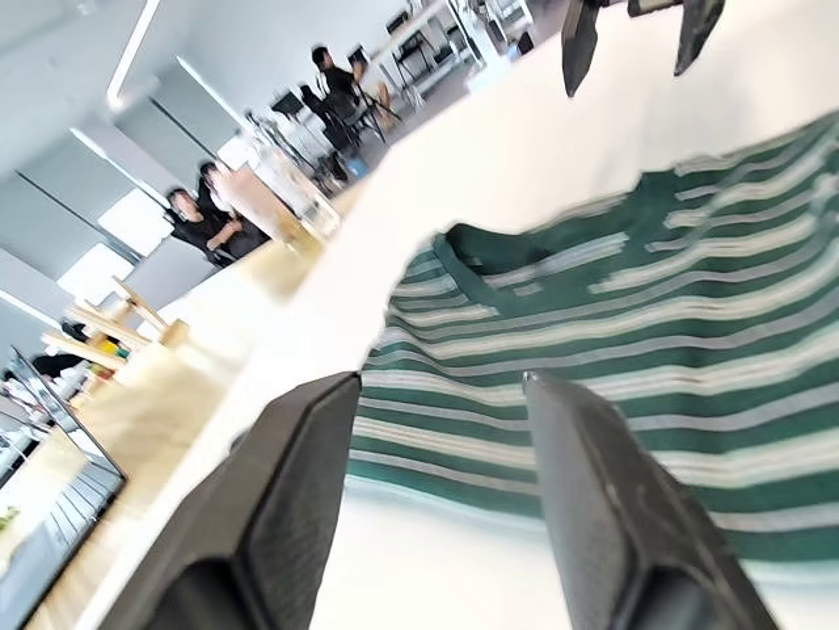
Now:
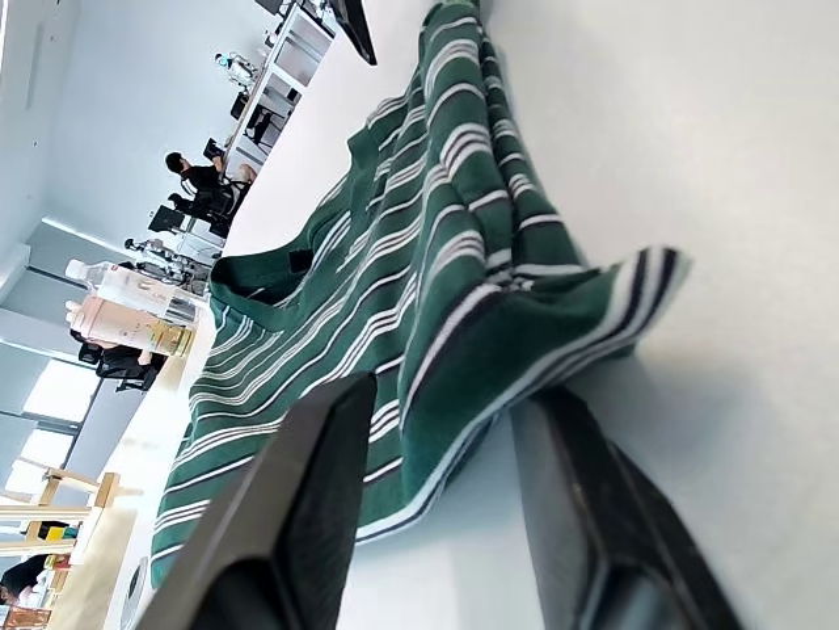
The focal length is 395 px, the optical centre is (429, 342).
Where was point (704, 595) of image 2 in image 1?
on the gripper
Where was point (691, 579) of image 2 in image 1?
on the gripper
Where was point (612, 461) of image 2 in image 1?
on the gripper
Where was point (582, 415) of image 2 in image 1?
on the gripper
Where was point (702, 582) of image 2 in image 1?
on the gripper
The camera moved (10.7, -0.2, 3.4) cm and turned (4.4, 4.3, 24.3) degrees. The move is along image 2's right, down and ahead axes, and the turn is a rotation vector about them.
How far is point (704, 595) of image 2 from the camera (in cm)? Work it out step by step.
Match in image 1: it moves with the camera, so can't triangulate
Depth by eye ~ 4.8 cm
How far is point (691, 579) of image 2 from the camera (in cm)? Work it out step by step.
Match in image 1: it moves with the camera, so can't triangulate
Depth by eye ~ 4.9 cm
